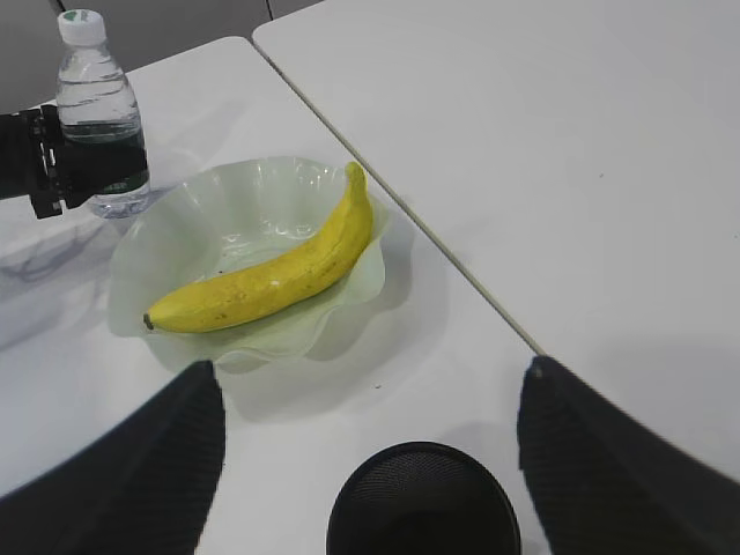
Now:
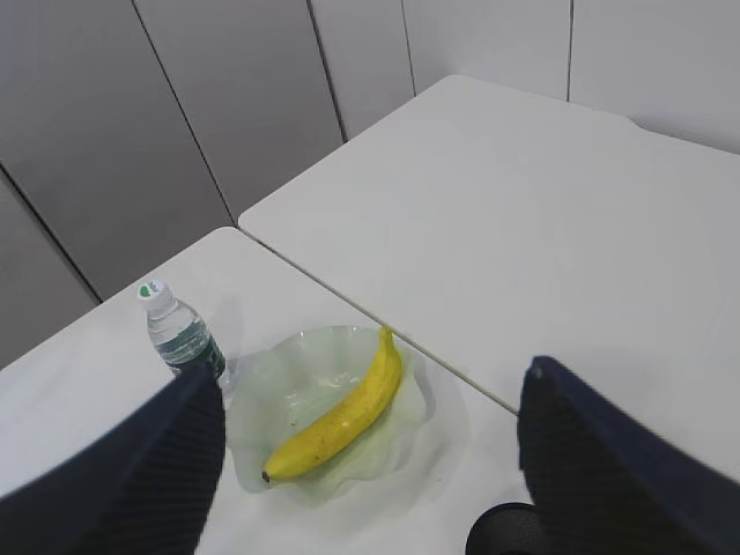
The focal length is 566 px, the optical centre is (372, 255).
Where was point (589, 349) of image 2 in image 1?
[653, 265]
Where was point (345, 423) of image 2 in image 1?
[275, 282]
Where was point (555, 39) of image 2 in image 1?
out of view
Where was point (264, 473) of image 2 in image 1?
[146, 316]
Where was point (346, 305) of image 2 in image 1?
[341, 149]
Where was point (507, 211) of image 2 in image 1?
[595, 71]
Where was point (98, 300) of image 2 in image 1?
hidden
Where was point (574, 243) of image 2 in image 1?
[678, 125]
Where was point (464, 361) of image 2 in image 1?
[468, 244]
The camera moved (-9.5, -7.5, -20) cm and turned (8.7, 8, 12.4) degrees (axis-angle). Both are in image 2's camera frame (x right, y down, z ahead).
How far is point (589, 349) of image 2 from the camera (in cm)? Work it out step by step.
In image 1: (653, 265)
Lens distortion: small
Without the rotation = (653, 265) rotated by (-8.7, -8, -12.4) degrees = (567, 299)
Shift in y = 299 - 349 = -50 px
Pixels from centre = 299 - 255 = 44 px
Depth = (focal length * move down - pixels from centre * move ahead) / shift = (566 * (-7.5) - 44 * (-20)) / (-50) = (-4245 - (-880)) / (-50) = -3365 / (-50) = 67.3 cm
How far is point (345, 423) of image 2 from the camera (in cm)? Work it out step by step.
In image 1: (275, 282)
Lens distortion: small
Without the rotation = (275, 282) rotated by (-8.7, -8, -12.4) degrees = (207, 402)
Shift in x = 207 - 345 = -138 px
Pixels from centre = 207 - 372 = -165 px
Depth = (focal length * move right - pixels from centre * move ahead) / shift = (566 * (-9.5) - (-165) * (-20)) / (-138) = (-5377 - 3300) / (-138) = -8677 / (-138) = 62.9 cm
